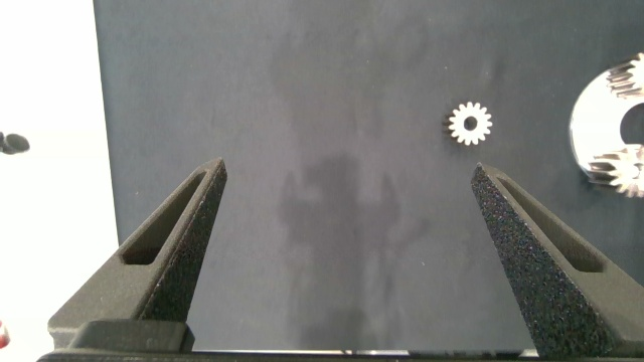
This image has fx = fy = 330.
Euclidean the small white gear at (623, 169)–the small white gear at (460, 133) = 179 mm
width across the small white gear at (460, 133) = 41 mm
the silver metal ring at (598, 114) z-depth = 342 mm
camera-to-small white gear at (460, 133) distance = 330 mm
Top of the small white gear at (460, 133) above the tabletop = 26 mm
